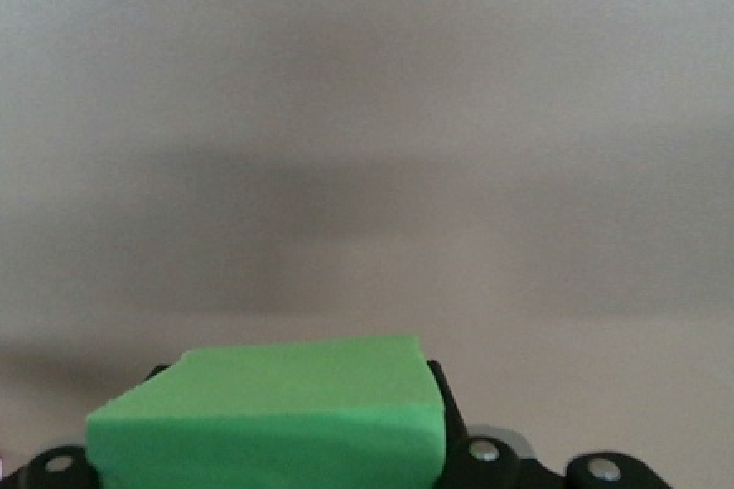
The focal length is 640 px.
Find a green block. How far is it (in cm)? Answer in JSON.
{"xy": [274, 445], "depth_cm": 10.2}
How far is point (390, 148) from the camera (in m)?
0.26
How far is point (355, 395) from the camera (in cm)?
11.2
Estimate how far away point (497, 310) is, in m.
0.27
